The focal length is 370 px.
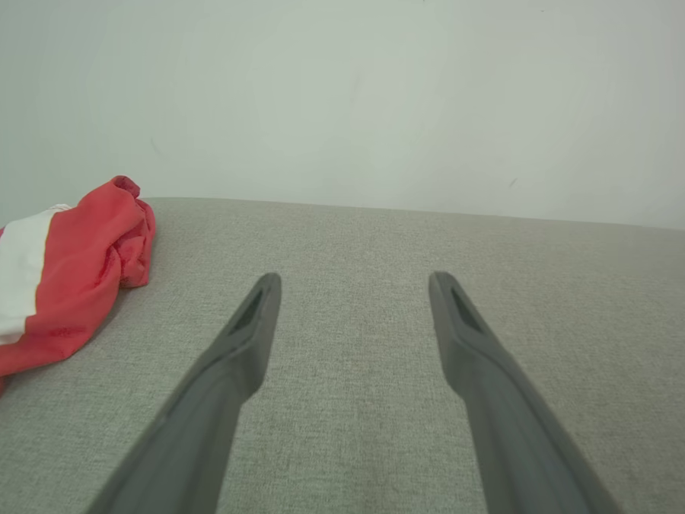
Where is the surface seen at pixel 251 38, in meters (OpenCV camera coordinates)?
(-0.129, -0.311, 0.531)

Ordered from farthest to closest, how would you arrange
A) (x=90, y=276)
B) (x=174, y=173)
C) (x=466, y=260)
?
(x=174, y=173) > (x=466, y=260) > (x=90, y=276)

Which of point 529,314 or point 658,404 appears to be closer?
point 658,404

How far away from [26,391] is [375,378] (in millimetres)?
210

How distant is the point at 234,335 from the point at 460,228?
36.6 cm

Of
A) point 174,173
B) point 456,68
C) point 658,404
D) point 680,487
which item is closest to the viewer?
point 680,487

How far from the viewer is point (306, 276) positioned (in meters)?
0.31

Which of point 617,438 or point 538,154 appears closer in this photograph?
point 617,438

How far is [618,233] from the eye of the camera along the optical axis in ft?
1.41

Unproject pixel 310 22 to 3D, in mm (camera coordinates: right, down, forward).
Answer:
(-44, -326, 518)

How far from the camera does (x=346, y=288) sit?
0.30 m

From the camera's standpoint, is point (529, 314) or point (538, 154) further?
point (538, 154)

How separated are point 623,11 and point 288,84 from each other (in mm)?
480

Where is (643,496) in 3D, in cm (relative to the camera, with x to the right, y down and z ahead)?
(15.0, 11.9, 16.7)

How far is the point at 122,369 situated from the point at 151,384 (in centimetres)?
2.5

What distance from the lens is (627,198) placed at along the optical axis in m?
0.60

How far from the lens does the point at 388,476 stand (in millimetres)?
176

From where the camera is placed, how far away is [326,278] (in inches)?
12.07

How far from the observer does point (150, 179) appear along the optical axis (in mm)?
627

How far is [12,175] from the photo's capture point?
63.3cm

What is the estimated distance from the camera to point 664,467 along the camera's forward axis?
17.8 cm

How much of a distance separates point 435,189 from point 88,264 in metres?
0.50

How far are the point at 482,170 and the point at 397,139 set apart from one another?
0.484 feet
